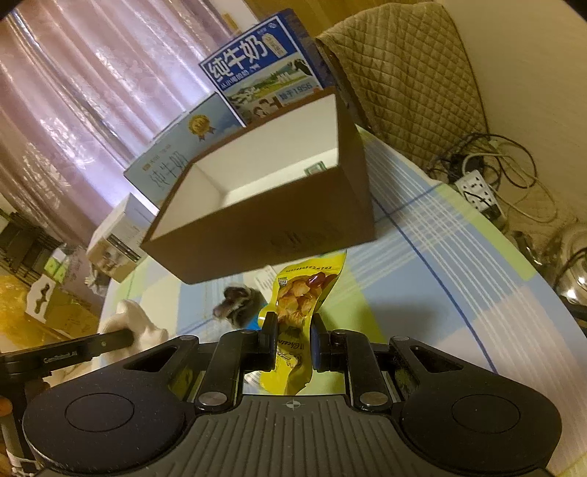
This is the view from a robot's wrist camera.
nearest to cam (the surface at [433, 277]|the surface at [243, 204]) ... surface at [433, 277]
Euclidean distance the surface at [462, 318] to the surface at [462, 211] (cm) ... 13.5
which nearer the surface at [462, 318] vs the surface at [307, 328] ... surface at [307, 328]
more distant of the surface at [462, 211] / the surface at [437, 46] ... surface at [437, 46]
estimated depth of the surface at [449, 175] (cm) ... 71.0
spatial distance the surface at [437, 46] to the surface at [243, 204] (cm) ... 71.7
